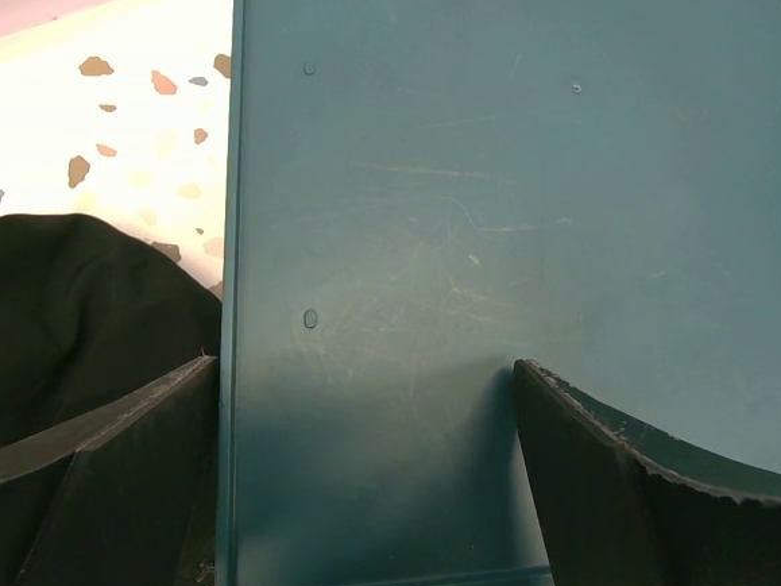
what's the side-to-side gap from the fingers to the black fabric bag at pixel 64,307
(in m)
The off-center distance of the black fabric bag at pixel 64,307 from the gripper centerline is 0.151 m to the left.
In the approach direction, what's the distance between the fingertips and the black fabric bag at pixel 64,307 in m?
In the gripper's forward direction, the gap from the tips to the black fabric bag at pixel 64,307 measures 0.079 m.
